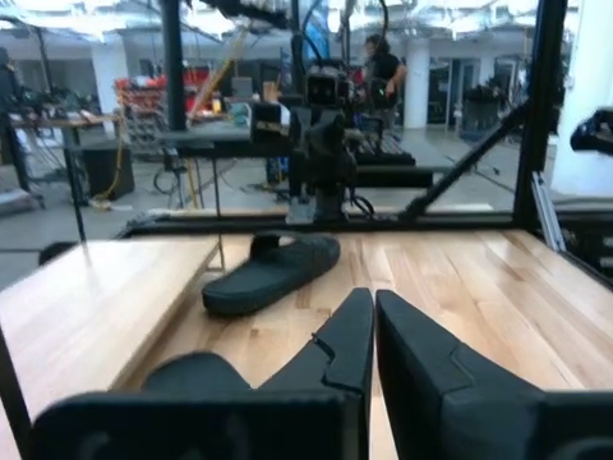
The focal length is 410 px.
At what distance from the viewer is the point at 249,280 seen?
1.906 ft

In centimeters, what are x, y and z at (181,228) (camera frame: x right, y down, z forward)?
(-26.9, -0.4, 92.2)

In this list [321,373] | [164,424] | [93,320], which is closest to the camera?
[164,424]

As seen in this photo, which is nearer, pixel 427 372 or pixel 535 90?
pixel 427 372

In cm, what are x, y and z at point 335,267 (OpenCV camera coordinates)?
(4.8, 6.2, 67.6)

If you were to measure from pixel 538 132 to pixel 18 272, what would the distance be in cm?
258.8

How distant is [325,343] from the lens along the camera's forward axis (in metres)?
0.073

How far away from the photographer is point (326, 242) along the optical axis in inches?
27.40

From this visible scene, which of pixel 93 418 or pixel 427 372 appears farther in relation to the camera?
pixel 427 372

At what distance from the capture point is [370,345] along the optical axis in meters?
0.072

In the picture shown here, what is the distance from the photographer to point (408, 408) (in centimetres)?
7.4

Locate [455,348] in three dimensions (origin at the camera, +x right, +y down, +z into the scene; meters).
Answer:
(0.026, 0.020, 0.070)

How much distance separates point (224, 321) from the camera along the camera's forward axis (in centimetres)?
54.1

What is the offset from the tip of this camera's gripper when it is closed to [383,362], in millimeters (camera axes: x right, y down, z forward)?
(-1, 9, -18)

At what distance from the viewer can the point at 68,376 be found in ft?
1.203

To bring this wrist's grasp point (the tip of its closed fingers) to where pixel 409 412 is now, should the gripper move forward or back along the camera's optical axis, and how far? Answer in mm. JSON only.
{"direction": "back", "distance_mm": 35}

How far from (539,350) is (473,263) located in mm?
224

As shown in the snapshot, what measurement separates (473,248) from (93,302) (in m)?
0.590

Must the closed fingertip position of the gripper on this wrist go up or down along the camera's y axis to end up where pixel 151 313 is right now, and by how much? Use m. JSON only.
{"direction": "down", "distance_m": 0.071}

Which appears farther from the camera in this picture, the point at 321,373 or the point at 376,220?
the point at 376,220

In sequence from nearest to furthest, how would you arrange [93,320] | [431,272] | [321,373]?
[321,373] < [93,320] < [431,272]

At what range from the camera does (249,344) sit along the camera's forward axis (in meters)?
0.490

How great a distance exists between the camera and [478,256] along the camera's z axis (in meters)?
0.690

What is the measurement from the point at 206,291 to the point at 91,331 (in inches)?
5.83

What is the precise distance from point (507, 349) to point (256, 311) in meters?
0.317

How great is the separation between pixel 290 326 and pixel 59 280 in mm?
305

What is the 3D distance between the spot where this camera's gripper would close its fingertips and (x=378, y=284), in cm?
51.8
